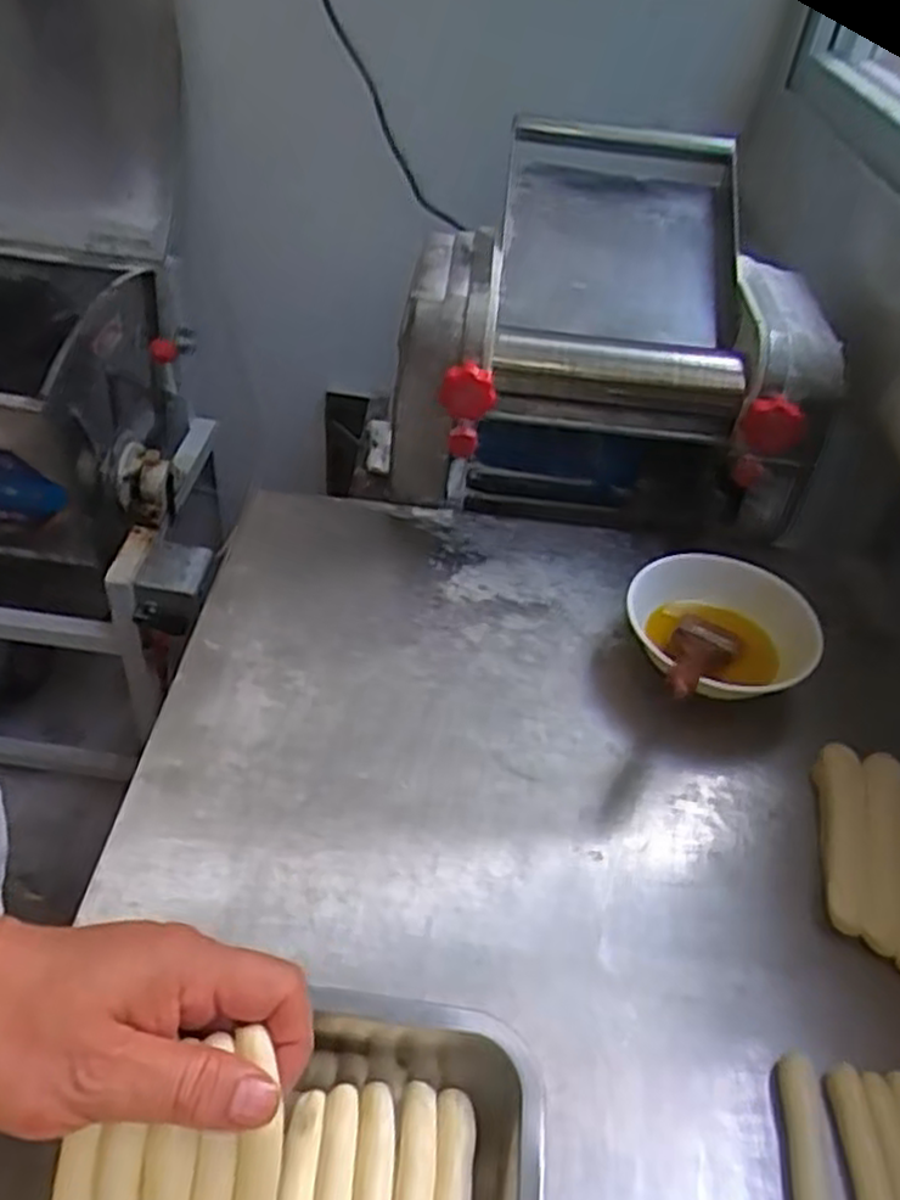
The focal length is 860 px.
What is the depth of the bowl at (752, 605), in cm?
69.7
